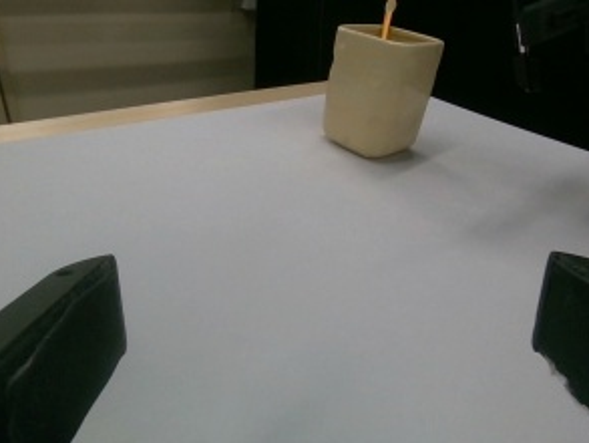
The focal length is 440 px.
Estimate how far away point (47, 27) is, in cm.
127.0
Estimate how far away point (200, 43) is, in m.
1.646
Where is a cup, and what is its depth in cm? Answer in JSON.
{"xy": [384, 69], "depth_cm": 38.1}
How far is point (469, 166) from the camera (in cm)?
45.4
